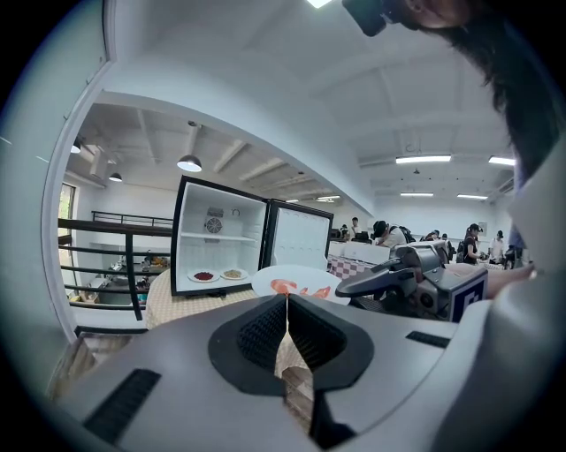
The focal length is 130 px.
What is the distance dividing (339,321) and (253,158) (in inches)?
184.52

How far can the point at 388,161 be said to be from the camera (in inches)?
121.42

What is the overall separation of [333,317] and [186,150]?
5.107 m

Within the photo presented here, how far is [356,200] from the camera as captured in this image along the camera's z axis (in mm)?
3595

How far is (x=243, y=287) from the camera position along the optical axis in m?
0.610

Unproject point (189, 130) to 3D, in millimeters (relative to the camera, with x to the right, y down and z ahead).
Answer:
(-2400, -2471, 2511)

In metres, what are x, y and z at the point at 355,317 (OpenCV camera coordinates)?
(0.042, 0.053, 0.065)

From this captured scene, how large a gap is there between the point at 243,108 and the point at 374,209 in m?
5.891

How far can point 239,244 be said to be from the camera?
2.615ft

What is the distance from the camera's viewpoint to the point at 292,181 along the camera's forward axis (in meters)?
4.625

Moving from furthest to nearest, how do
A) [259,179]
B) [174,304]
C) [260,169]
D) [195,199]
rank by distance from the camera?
[259,179] → [260,169] → [195,199] → [174,304]

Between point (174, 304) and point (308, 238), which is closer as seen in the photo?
point (174, 304)

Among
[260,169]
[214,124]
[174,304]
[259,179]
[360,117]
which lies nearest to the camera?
[174,304]

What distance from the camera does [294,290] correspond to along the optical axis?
0.604 feet

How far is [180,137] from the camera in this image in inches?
106.03

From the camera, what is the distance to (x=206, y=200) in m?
0.633

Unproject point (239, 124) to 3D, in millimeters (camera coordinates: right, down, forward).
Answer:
(-509, -1158, 1244)

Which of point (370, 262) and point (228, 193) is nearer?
point (228, 193)

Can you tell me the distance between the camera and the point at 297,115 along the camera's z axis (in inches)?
71.92

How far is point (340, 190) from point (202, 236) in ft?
10.088

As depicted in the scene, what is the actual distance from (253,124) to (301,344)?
189.2 cm

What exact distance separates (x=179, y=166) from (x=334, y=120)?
3.450 m

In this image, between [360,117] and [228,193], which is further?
[360,117]
